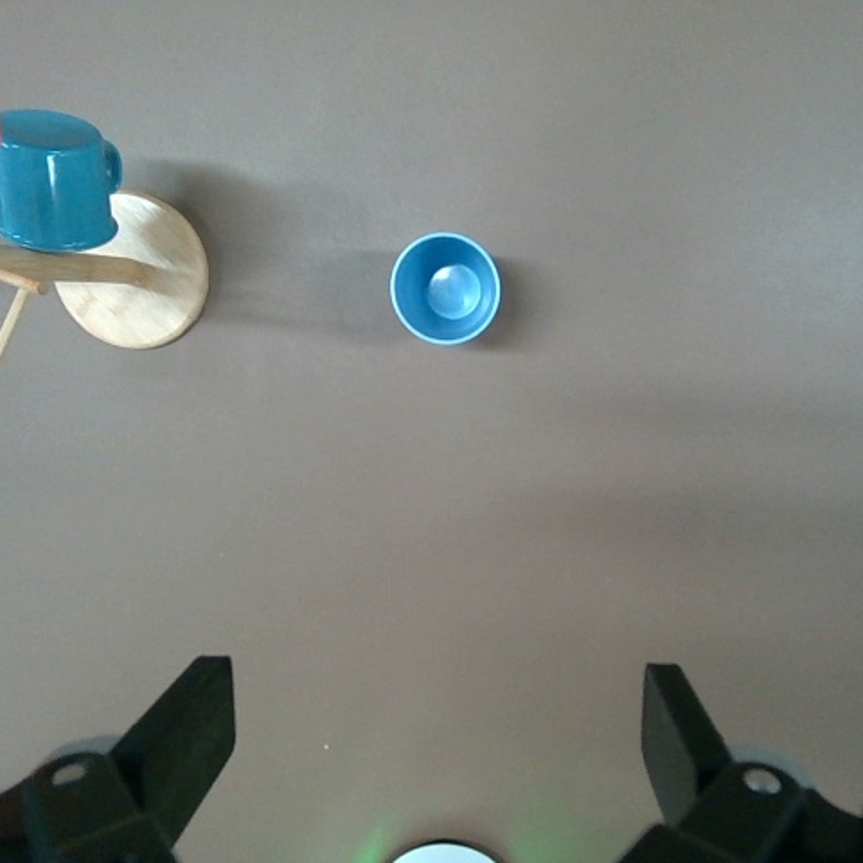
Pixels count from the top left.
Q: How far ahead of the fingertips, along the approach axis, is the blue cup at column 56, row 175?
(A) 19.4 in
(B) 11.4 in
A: B
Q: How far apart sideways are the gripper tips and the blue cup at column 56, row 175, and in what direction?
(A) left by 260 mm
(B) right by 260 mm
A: A
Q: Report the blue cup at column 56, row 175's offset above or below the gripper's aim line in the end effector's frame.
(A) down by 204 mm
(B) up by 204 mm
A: B
